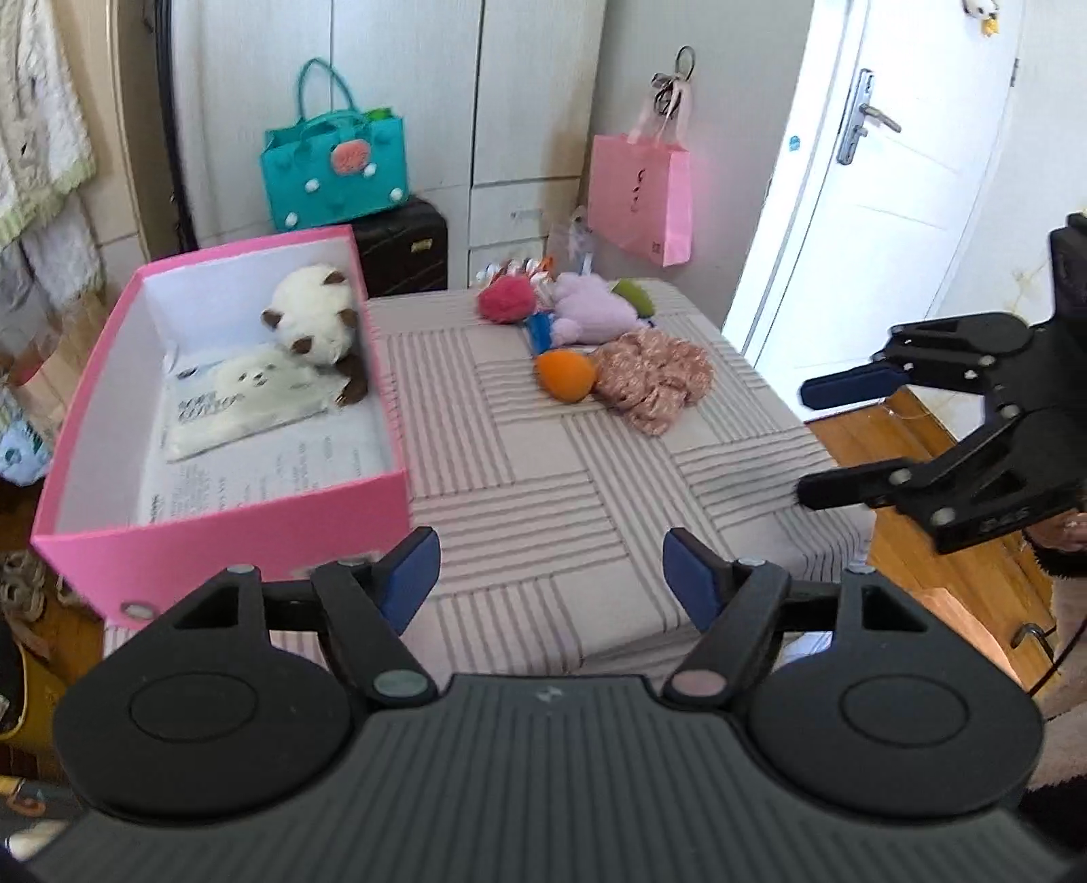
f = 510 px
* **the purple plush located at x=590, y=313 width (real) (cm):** 8
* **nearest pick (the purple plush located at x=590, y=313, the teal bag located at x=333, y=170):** purple plush
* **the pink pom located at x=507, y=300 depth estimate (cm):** 48
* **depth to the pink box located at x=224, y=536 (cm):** 19
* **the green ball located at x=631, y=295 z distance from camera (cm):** 51
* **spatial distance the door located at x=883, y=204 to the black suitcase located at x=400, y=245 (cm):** 111
